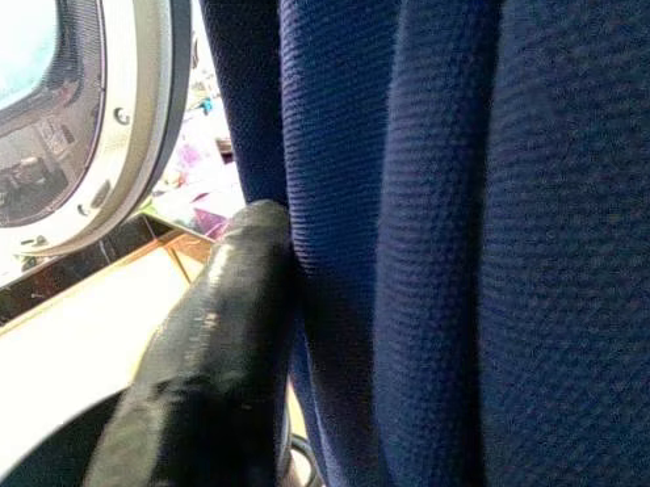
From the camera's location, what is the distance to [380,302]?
65 mm

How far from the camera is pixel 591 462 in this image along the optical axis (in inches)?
2.19

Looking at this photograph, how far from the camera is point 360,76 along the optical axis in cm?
6.7

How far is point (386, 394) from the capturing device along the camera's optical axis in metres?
0.065

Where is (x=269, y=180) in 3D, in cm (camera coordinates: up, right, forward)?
(1.1, -1.0, 9.4)

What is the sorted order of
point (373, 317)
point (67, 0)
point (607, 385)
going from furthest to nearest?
point (67, 0) > point (373, 317) > point (607, 385)

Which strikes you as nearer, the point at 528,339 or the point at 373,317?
the point at 528,339

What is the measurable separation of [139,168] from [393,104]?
0.290 m

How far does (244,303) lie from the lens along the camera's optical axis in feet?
0.224

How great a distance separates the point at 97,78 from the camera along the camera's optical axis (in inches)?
10.36

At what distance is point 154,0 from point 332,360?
233mm

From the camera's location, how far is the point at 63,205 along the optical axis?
32.2 cm

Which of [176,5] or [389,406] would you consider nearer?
[389,406]

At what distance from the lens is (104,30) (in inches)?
9.81

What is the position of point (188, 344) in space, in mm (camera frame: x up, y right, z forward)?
(-12, -16, 62)

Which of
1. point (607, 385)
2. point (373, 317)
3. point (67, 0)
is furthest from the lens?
point (67, 0)

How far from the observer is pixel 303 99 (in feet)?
0.235

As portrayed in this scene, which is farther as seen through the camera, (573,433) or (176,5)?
(176,5)

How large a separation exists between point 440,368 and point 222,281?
1.20 inches

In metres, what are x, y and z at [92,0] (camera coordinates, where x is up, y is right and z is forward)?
(0.114, -0.109, 0.242)

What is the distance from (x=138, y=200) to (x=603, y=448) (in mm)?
340

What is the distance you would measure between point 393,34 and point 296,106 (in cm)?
1.7
